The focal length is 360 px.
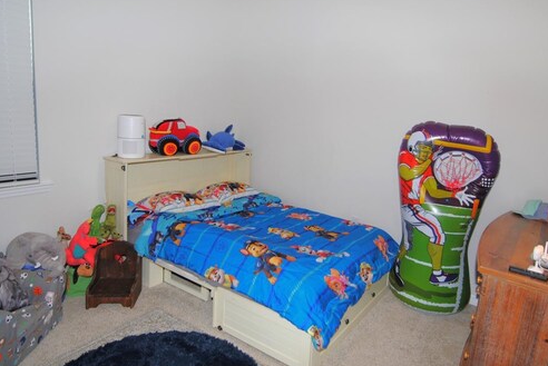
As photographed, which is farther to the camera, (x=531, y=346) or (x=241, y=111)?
(x=241, y=111)

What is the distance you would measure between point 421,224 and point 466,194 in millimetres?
365

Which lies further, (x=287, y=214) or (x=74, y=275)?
(x=287, y=214)

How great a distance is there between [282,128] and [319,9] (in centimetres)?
120

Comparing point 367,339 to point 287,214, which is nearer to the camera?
point 367,339

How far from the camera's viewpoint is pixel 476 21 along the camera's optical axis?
105 inches

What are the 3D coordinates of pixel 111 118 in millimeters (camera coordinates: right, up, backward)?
(-1349, 542, -3061)

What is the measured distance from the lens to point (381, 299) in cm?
290

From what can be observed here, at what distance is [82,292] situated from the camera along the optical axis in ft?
9.07

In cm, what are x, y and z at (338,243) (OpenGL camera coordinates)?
(46, -43, -263)

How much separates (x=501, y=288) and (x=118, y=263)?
259 cm

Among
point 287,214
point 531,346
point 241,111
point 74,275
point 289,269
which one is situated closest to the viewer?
point 531,346

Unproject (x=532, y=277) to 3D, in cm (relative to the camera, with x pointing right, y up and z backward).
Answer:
(101, -37, -141)

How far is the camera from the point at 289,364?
2.15m

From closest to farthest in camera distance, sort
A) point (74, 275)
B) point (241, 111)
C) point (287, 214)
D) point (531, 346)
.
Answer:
point (531, 346) < point (74, 275) < point (287, 214) < point (241, 111)

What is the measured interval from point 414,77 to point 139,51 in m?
2.36

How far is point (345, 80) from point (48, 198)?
104 inches

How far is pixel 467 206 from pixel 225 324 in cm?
182

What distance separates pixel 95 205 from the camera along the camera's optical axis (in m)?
3.09

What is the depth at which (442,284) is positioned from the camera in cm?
267

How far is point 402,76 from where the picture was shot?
302 centimetres

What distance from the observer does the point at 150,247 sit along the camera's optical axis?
279 cm

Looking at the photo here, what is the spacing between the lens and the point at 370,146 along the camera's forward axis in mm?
3264
